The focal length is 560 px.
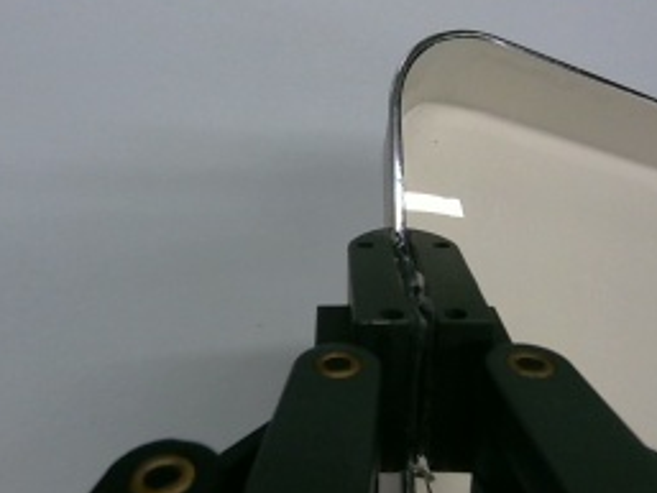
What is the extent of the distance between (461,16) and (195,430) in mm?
300

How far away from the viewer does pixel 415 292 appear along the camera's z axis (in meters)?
0.088

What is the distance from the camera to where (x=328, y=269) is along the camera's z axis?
0.735 ft

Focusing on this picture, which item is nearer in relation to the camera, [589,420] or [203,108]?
[589,420]

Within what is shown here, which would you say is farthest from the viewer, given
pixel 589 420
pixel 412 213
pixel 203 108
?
pixel 203 108

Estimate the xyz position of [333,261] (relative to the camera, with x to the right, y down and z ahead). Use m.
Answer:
(0.002, 0.006, 0.227)

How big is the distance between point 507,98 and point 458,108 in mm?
16

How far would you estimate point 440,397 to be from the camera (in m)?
0.080

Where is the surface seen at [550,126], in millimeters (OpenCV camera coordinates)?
(77, -42, 187)

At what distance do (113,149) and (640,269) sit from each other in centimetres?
20.2

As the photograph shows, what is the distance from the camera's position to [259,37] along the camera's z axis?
28.7 cm

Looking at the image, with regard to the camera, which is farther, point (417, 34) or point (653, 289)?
point (417, 34)

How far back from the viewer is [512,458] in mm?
62

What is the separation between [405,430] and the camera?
0.080 m

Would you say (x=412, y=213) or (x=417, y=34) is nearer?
(x=412, y=213)

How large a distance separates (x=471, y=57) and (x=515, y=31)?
0.229 meters

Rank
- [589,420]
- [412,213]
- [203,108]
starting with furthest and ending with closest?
[203,108]
[412,213]
[589,420]

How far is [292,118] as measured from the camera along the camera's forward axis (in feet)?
0.862

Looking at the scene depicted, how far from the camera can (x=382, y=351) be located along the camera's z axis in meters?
0.079

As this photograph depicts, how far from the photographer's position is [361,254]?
10.0 centimetres

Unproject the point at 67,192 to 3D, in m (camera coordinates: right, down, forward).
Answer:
(-0.097, -0.020, 0.211)

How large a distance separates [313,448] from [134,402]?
13.8cm

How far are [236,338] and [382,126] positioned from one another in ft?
0.445
